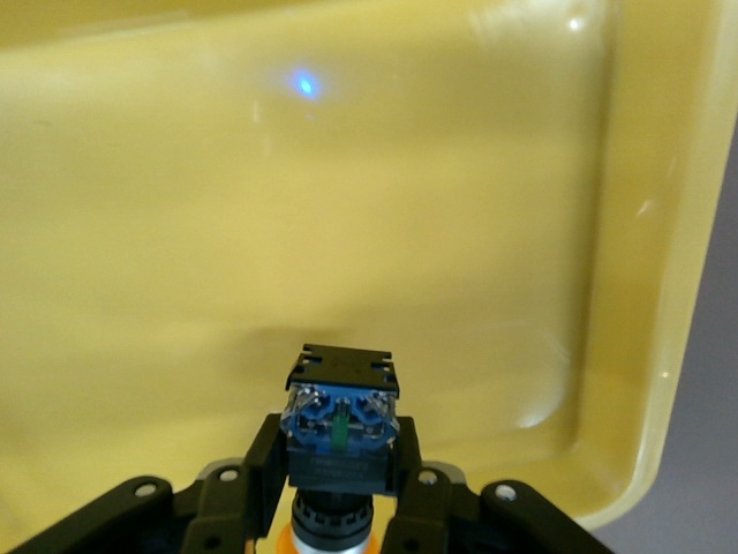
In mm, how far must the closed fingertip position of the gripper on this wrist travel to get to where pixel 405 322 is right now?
56

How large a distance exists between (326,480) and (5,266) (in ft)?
0.462

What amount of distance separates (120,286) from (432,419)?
0.151 m

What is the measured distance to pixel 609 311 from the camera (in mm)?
191

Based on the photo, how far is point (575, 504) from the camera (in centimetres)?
22.1

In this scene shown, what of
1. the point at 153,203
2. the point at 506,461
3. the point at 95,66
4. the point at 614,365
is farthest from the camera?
the point at 506,461

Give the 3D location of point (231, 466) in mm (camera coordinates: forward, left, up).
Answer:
(121, 38, -51)

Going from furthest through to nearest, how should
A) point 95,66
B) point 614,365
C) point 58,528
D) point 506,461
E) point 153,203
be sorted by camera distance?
point 506,461 > point 614,365 > point 153,203 > point 95,66 > point 58,528

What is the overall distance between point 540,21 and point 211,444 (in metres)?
0.220

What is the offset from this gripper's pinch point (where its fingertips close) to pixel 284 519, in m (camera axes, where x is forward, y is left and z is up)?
(0.040, 0.029, -0.051)

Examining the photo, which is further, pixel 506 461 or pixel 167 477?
pixel 506 461

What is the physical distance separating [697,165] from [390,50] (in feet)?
0.358

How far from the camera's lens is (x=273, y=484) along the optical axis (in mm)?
137

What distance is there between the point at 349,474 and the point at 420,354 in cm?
7.4

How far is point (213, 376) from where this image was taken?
7.64 inches

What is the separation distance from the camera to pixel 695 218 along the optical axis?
6.08 inches

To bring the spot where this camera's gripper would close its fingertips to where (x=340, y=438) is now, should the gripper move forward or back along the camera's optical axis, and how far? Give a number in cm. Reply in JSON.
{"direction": "back", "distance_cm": 2.7}

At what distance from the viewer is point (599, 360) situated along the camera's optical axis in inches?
8.07

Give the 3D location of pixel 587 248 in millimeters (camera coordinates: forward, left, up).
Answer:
(187, -91, 13)

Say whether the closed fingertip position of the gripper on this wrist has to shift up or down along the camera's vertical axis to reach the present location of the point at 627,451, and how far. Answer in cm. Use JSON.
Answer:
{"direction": "down", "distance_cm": 2.1}

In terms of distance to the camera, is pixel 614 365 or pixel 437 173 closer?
pixel 437 173

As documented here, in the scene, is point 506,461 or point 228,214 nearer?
point 228,214

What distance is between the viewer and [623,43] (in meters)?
0.150

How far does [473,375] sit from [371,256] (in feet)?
0.259

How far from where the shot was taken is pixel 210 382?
0.640ft

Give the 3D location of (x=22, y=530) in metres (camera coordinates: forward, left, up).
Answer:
(0.218, 0.172, -0.123)

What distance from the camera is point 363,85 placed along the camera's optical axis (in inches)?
5.93
